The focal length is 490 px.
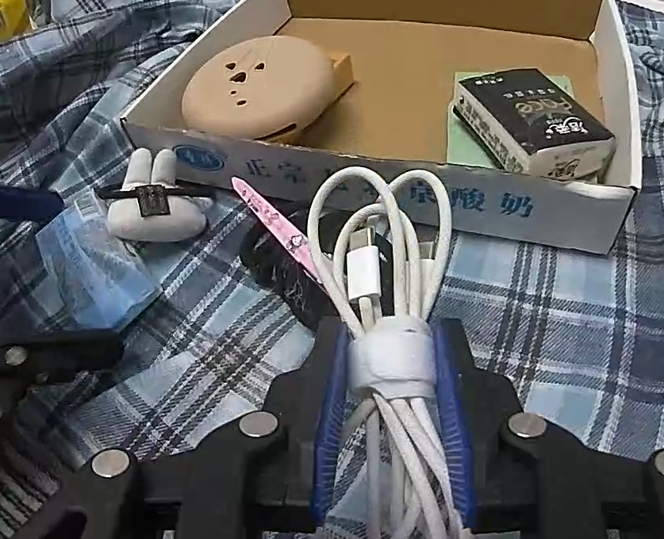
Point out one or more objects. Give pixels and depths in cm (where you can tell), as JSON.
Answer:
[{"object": "coiled white cable", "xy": [393, 358]}, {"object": "cardboard tray", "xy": [306, 173], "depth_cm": 20.1}]

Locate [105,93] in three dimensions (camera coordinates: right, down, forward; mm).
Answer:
(-160, -116, 296)

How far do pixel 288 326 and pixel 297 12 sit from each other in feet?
0.856

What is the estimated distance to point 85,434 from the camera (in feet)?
0.541

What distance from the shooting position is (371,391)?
4.40 inches

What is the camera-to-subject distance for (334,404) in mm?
94

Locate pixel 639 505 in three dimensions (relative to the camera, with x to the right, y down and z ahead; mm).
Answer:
(49, 41, 62)

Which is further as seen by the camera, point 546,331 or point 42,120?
point 42,120

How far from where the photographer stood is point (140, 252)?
0.230m

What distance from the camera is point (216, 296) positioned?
0.206 meters

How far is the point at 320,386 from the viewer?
9.6 cm

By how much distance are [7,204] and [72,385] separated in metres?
0.095

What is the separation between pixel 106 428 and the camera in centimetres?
16.6

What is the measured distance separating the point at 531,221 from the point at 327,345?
0.109 metres

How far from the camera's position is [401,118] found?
24.9 cm

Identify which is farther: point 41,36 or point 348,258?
point 41,36

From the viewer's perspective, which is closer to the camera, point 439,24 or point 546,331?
point 546,331

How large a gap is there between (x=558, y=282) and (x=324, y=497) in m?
0.140
